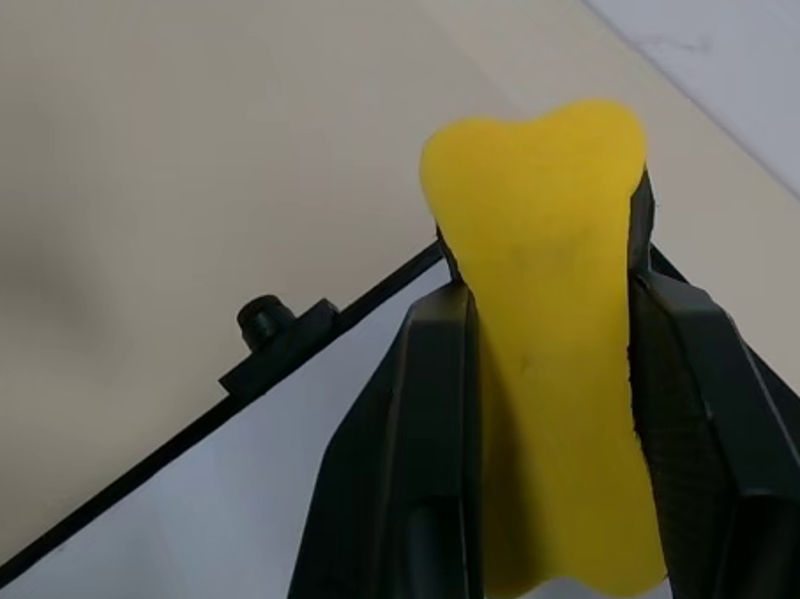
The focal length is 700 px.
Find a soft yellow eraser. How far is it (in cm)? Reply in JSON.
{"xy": [548, 363], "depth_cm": 8.7}
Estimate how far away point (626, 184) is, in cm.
9.3
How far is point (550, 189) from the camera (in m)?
0.09
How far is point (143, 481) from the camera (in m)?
0.16
